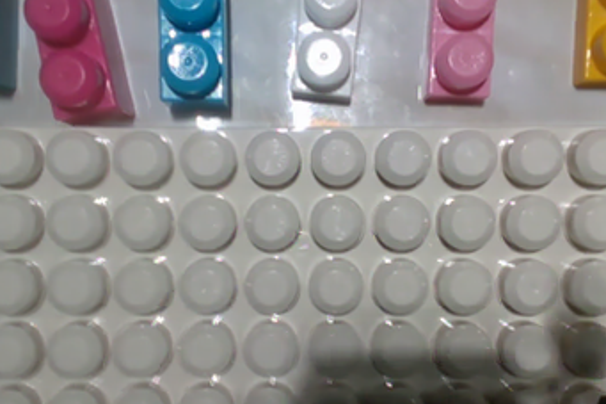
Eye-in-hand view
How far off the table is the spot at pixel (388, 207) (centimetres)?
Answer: 3.3
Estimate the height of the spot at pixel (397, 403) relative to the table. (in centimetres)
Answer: 3.7
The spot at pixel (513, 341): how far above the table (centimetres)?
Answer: 2.7
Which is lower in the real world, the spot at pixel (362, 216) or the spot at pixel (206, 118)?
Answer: spot at pixel (206, 118)
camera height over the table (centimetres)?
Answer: 42.5
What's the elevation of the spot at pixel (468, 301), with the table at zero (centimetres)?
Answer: 3.2
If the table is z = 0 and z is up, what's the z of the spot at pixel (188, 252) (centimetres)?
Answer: 2.6
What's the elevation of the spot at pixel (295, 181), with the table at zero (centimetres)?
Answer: 2.2
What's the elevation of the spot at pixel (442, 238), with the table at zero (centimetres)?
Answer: 2.7
